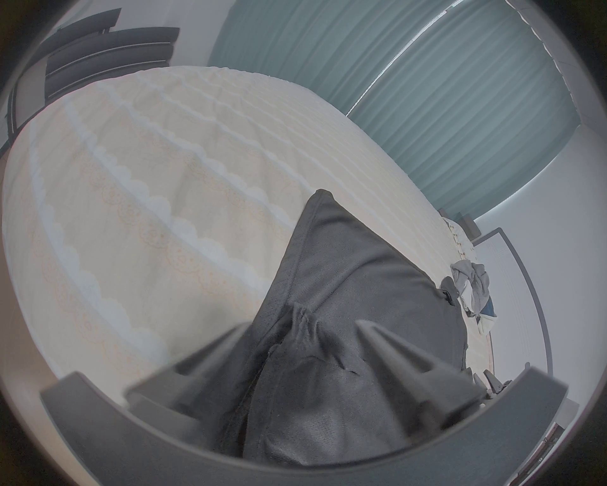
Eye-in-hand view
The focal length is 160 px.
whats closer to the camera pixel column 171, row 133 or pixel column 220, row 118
Pixel column 171, row 133
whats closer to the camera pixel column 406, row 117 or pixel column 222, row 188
Pixel column 222, row 188
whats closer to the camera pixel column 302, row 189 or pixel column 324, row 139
Pixel column 302, row 189
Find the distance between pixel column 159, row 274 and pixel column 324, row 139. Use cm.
43.2 centimeters
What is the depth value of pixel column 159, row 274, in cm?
8.6 centimeters
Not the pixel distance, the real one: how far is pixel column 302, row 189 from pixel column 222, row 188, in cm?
10.4 centimeters
